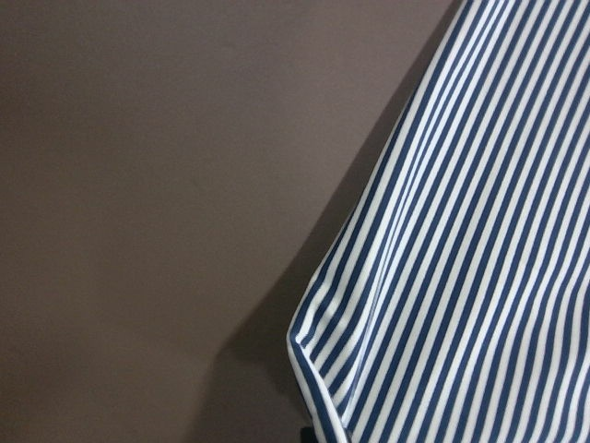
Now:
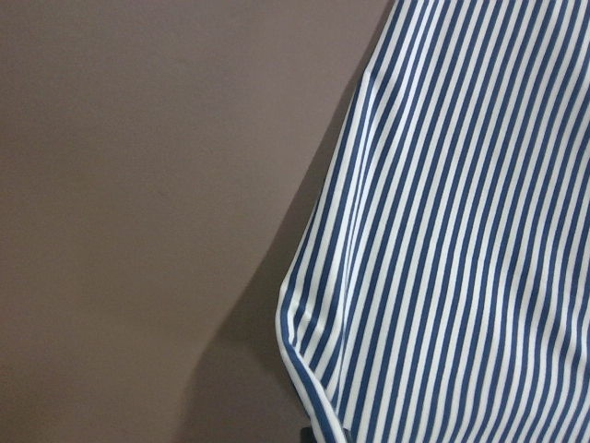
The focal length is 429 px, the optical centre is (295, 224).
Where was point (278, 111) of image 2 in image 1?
[326, 106]
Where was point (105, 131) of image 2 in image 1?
[143, 112]
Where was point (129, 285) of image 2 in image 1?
[153, 276]
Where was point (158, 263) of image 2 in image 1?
[185, 255]
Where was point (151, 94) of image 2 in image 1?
[194, 77]
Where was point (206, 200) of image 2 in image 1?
[242, 194]
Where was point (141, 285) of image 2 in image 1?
[165, 277]
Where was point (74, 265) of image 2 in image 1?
[97, 249]
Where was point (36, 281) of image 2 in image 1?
[57, 262]
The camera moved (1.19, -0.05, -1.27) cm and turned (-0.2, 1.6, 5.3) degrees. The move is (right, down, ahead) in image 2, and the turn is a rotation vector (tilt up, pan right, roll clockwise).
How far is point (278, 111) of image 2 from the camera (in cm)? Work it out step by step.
Same point in image 1: (326, 106)
Lens distortion: small
With the camera's turn undone = (326, 106) rotated by (0.2, -1.6, -5.3) degrees = (303, 103)
Disparity in x = 303 - 278 = 25 px
Pixels from centre = 303 - 295 = 8 px
Depth = (focal length × move right - pixels from centre × move ahead) / disparity = (429 × 1.19 - 8 × (-1.27)) / 25 = (510.51 - (-10.16)) / 25 = 520.67 / 25 = 20.8 cm
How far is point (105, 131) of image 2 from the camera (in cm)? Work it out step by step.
Same point in image 1: (143, 112)
Lens distortion: small
With the camera's turn undone = (143, 112) rotated by (0.2, -1.6, -5.3) degrees = (119, 124)
Disparity in x = 119 - 105 = 14 px
Pixels from centre = 119 - 295 = -176 px
Depth = (focal length × move right - pixels from centre × move ahead) / disparity = (429 × 1.19 - (-176) × (-1.27)) / 14 = (510.51 - 223.52) / 14 = 286.99 / 14 = 20.5 cm
